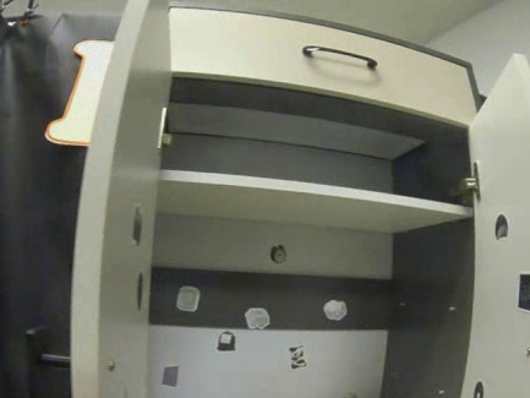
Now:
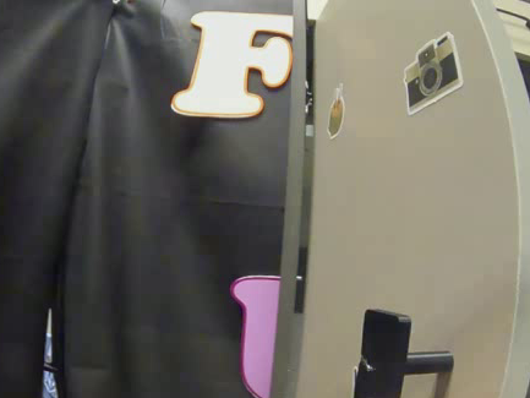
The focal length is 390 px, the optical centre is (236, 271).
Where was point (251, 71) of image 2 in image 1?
hidden
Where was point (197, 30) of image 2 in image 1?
[78, 58]
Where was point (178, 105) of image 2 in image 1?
[51, 134]
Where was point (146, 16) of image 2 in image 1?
[35, 41]
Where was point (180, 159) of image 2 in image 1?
[51, 182]
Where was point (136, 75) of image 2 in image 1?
[19, 101]
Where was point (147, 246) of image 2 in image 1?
[19, 264]
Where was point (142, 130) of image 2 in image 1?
[20, 154]
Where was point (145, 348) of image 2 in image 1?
[21, 357]
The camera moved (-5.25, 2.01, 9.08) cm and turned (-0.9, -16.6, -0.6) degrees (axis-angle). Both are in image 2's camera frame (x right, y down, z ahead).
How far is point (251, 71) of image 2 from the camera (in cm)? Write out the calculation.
Match in image 1: hidden, so can't triangulate
Estimated depth: about 68.2 cm
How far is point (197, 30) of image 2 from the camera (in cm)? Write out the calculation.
Match in image 1: (78, 58)
Lens distortion: too large to triangulate
Estimated depth: about 69.2 cm
